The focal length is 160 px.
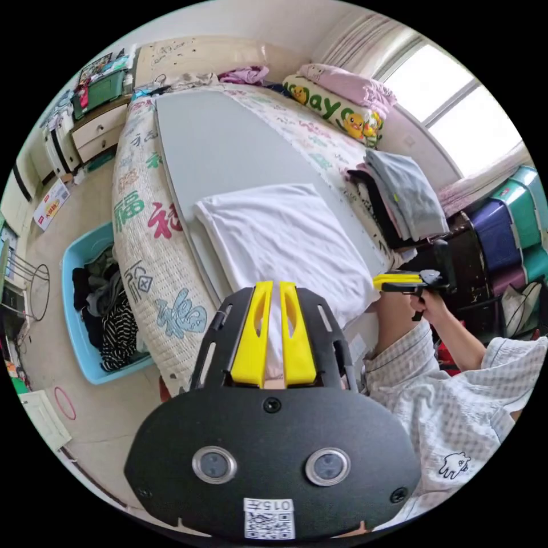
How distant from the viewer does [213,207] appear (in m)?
0.372

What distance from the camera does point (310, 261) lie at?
16.68 inches

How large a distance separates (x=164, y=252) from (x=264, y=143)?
1.990 feet

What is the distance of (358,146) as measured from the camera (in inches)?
40.87

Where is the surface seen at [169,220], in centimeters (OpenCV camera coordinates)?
(-27.4, -15.5, 34.5)

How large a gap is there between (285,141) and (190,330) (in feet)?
2.834

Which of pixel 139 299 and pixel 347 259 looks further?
pixel 347 259

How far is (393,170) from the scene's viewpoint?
0.509 meters

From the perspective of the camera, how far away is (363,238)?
1.778ft

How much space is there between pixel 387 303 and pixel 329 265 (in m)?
0.373

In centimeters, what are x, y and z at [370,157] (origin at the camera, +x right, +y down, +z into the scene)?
(44.6, -58.1, 54.4)

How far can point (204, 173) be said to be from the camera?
39.8 centimetres

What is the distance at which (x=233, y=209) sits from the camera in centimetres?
38.6

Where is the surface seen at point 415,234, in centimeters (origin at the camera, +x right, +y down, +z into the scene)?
(62.4, -20.4, 53.8)

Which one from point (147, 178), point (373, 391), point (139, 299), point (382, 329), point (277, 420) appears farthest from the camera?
point (382, 329)

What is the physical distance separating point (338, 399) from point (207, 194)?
0.483 metres

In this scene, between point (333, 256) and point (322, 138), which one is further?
point (322, 138)

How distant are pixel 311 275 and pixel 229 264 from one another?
0.693ft

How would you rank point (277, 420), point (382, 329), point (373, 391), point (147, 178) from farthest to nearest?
point (382, 329)
point (373, 391)
point (147, 178)
point (277, 420)

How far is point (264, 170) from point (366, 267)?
479 mm

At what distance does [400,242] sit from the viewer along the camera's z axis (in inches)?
23.21

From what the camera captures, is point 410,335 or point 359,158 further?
point 359,158

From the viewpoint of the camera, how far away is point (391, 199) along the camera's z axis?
0.551 meters
